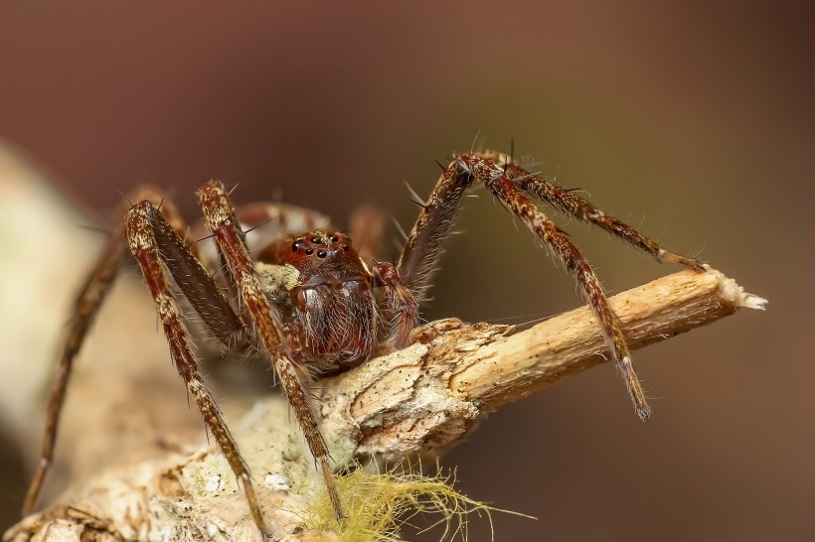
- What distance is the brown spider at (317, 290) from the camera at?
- 46 millimetres
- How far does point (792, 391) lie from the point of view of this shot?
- 60 millimetres
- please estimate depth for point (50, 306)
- 61 millimetres
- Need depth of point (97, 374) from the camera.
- 58 millimetres
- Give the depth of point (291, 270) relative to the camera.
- 47 millimetres
